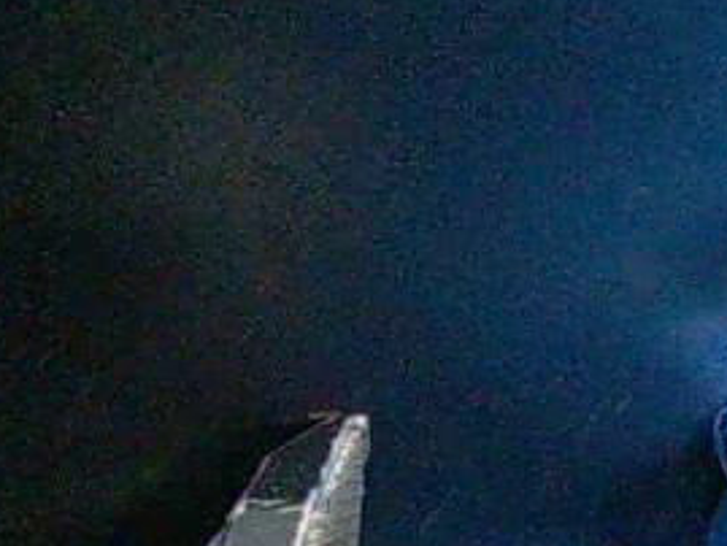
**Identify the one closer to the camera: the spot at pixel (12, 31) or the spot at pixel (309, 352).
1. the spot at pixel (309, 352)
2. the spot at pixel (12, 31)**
2

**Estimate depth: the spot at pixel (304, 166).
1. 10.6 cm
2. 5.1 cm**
1

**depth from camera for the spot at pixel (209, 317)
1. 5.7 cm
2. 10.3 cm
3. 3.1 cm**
2

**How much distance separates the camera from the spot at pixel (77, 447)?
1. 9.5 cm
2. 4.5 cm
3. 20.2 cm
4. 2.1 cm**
1

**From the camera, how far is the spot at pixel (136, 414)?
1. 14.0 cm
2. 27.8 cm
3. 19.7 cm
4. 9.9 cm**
4

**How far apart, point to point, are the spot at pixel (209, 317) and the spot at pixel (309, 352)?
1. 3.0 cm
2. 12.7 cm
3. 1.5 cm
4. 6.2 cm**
3

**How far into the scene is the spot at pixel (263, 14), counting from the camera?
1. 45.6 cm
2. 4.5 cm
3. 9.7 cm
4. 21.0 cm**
3

